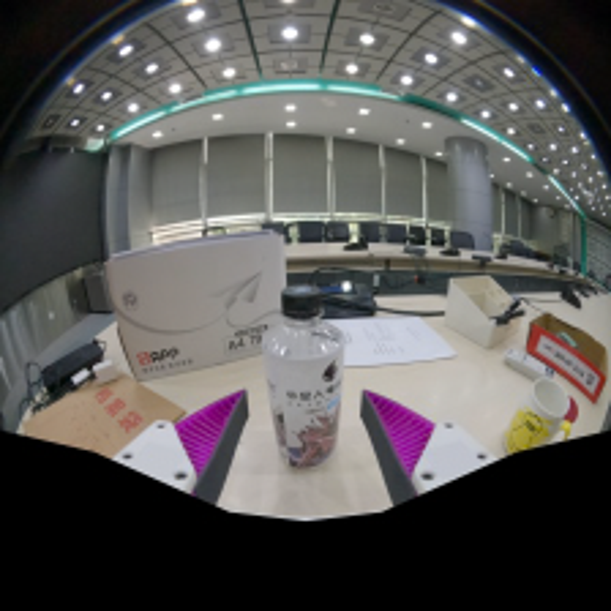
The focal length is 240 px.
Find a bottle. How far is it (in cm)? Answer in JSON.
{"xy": [301, 355], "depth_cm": 16.5}
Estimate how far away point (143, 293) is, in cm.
30.0
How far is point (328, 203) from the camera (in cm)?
501.7
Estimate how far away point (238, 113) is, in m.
2.847
